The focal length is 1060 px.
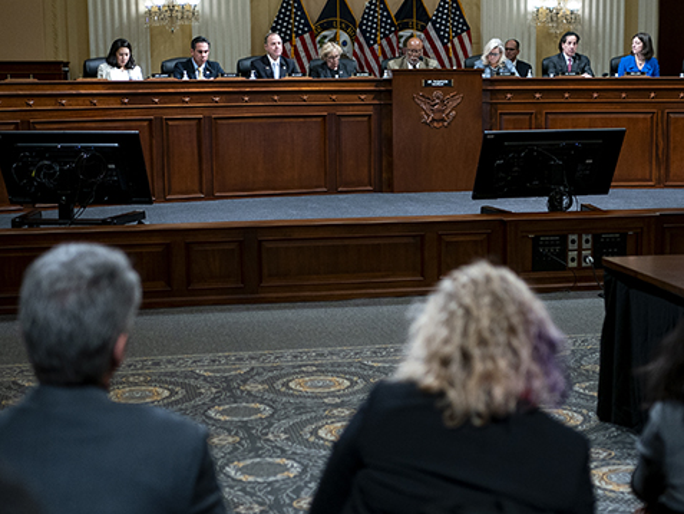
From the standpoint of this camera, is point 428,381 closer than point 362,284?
Yes

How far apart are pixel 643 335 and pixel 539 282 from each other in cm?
265

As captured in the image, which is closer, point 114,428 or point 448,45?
point 114,428

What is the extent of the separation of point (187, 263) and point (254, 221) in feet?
1.67

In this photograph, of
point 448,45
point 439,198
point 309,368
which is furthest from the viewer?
point 448,45

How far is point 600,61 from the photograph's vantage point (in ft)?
44.5

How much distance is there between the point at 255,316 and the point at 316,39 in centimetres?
704

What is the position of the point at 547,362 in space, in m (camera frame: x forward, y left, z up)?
(2.07, -0.41, -0.21)

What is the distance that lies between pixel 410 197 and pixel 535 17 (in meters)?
4.65

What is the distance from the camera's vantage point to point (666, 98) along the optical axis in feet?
33.6

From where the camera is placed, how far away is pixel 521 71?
11.4 metres

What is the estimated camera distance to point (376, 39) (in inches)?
516

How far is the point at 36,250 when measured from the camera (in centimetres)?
687

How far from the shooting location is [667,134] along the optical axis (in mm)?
10284

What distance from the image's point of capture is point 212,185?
33.0 feet

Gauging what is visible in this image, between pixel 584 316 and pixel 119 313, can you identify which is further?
pixel 584 316

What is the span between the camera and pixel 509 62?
11294 millimetres

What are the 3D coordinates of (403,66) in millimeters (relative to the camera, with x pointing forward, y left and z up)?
(10814, -633, 1947)

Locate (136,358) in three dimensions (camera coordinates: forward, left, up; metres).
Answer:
(5.66, 1.07, -0.53)

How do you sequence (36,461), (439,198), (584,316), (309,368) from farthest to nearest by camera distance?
(439,198)
(584,316)
(309,368)
(36,461)

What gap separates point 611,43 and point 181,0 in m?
5.49

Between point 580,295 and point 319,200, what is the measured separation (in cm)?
354

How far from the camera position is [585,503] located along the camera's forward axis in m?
1.95
